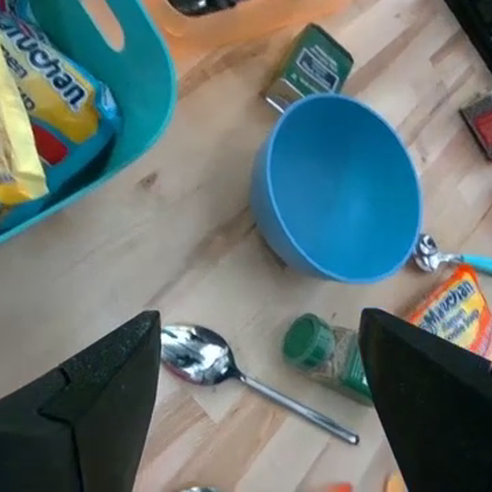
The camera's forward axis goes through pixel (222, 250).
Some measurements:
Question: Tell me where the small packet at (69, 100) is, measured from the fingertips: x, y, z in millimeters, camera axes x right, y down, z forward.
Answer: -101, -108, 153

